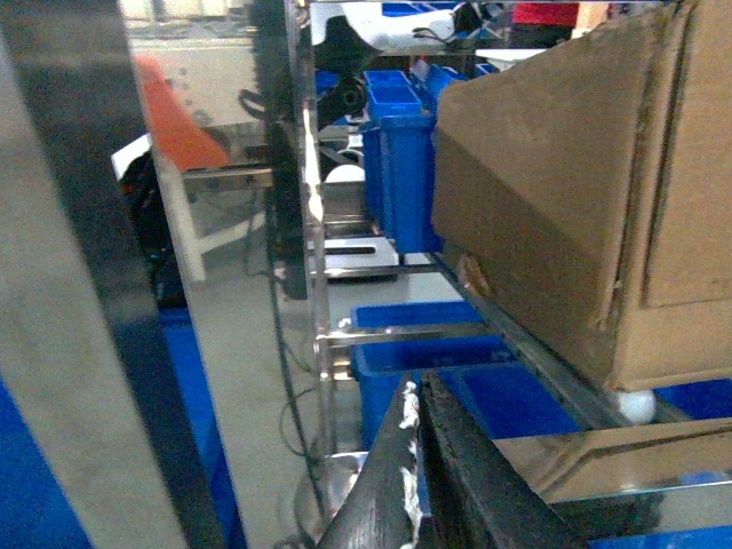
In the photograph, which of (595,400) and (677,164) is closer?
(677,164)

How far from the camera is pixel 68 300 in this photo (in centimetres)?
13.5

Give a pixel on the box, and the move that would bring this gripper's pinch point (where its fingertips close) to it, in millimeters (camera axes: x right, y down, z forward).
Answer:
(595, 207), offset (111, -65, 154)

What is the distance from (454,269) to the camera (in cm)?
56.9

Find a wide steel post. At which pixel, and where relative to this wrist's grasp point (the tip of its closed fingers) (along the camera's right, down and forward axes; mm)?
[81,287], offset (-95, -22, 34)

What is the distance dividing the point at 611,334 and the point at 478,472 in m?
0.21

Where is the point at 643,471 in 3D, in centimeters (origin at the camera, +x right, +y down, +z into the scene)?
(13.4, 9.4, 23.1)

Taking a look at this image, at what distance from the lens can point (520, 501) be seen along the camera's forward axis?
65 millimetres

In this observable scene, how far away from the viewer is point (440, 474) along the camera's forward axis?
0.08 meters

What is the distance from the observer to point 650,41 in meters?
0.21

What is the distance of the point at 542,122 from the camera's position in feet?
1.01

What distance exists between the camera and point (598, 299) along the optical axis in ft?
0.84

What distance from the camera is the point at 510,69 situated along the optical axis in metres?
0.35

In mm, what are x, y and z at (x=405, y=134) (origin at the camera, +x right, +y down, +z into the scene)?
(35, -188, 574)

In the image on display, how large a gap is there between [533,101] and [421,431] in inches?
11.48

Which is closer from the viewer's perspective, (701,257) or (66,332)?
(66,332)

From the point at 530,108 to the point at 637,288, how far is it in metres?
0.16

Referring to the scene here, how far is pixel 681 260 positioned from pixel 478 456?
21.4cm

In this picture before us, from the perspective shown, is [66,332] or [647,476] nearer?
[66,332]
